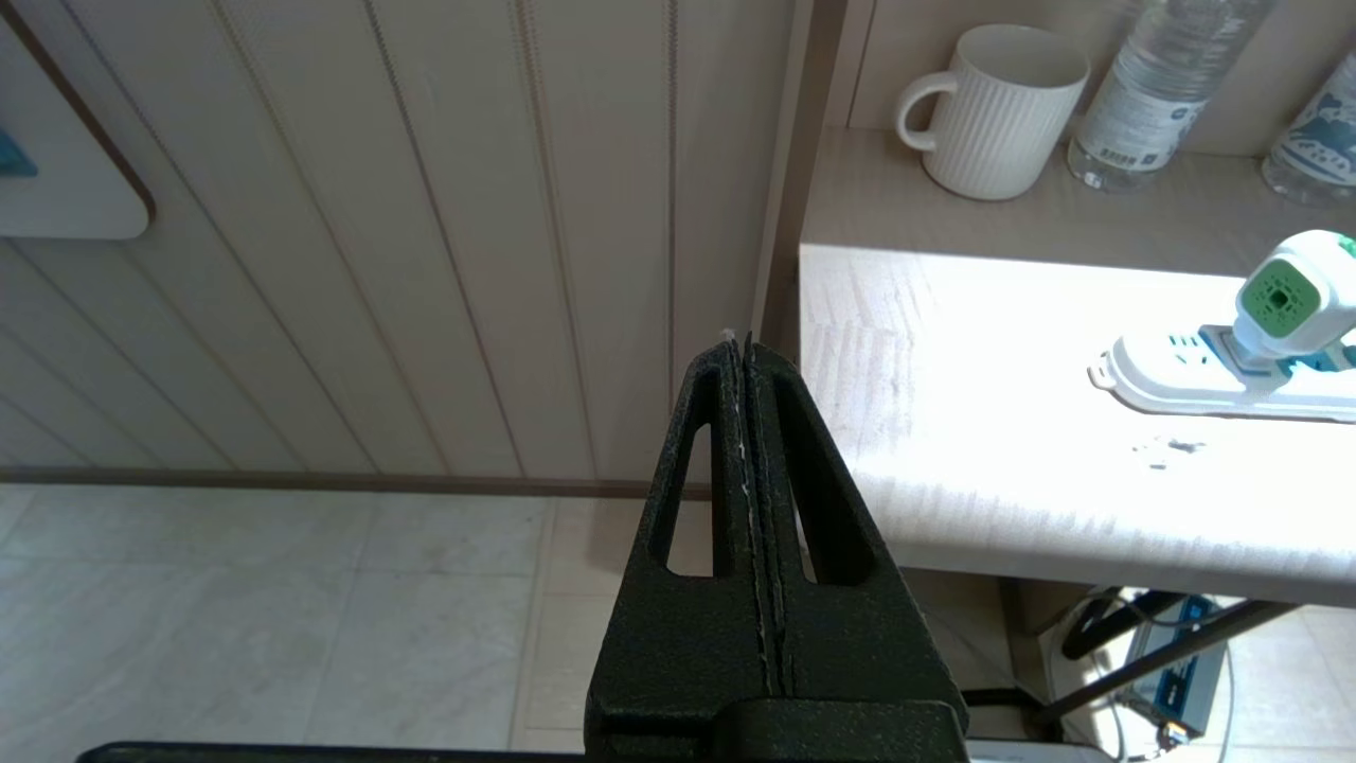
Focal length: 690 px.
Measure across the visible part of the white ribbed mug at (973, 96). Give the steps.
True size: about 11.1 cm
Edge pixels: (928, 74), (1057, 139)
Size in the image = sqrt((1057 - 928)^2 + (139 - 74)^2) = 144 px
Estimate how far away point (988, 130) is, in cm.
50.6
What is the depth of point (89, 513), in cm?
124.1
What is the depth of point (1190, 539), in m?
0.406
